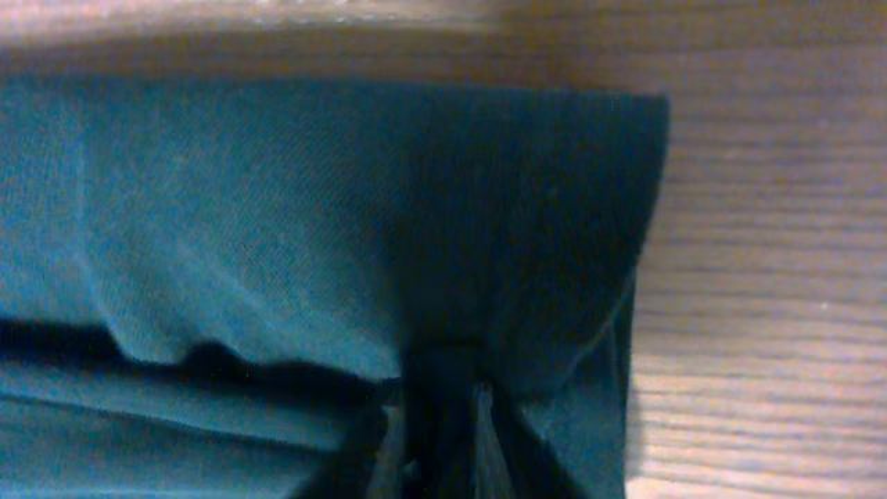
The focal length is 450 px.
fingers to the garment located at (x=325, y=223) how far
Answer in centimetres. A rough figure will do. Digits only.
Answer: 5
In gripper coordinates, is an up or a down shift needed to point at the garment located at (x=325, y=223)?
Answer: up
